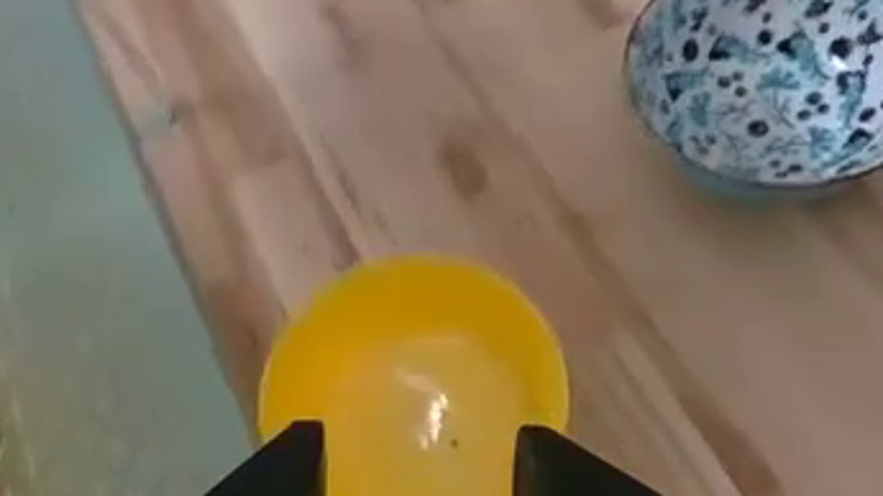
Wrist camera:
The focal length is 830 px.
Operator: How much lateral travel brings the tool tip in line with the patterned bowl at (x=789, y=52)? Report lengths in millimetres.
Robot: Right by 191 millimetres.
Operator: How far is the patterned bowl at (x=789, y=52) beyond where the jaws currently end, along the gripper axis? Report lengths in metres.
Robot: About 0.311 metres.
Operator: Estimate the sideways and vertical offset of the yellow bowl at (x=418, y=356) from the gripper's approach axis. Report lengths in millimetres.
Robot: Right by 16 millimetres, down by 87 millimetres.
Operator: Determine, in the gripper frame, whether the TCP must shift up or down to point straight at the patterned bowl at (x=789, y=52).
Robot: Up.
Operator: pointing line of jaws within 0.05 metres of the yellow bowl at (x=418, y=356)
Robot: No.
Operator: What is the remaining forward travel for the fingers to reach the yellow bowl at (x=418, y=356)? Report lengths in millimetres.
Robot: About 254 millimetres.
